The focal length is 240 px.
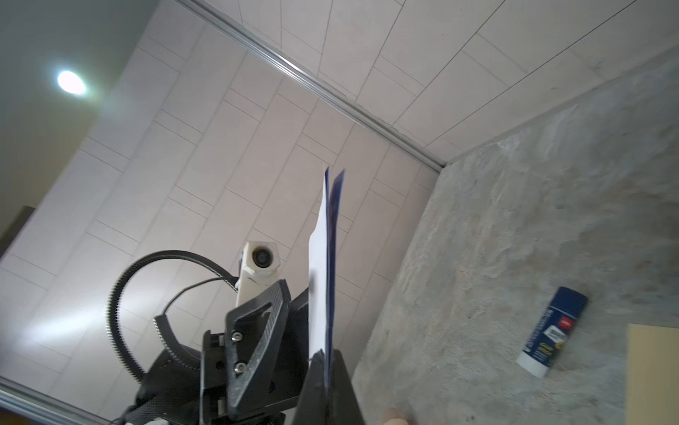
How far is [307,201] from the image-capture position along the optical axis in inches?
28.81

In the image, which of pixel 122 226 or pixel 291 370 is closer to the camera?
pixel 291 370

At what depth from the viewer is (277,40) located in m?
0.67

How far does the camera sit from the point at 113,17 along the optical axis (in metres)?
0.60

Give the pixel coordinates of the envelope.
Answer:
[654, 367]

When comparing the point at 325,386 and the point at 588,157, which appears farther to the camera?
the point at 588,157

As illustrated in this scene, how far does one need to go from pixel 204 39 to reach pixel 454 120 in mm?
745

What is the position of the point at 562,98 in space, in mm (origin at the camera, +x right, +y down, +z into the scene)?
(430, -224, 436)

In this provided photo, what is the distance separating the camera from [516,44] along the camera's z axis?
40.3cm

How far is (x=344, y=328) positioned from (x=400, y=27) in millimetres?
704

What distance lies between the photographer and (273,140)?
2.383 ft

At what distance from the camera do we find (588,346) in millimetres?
245

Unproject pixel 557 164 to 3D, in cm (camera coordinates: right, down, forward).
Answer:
(36.3, -9.6, 37.5)

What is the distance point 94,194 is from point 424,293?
2.919 feet

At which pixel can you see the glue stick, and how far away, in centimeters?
(553,331), 26.0 centimeters

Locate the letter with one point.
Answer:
(318, 275)

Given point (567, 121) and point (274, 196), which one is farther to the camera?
point (274, 196)

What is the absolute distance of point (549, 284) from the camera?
0.31 meters

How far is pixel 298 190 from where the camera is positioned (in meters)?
0.73

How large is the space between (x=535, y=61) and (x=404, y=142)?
365mm
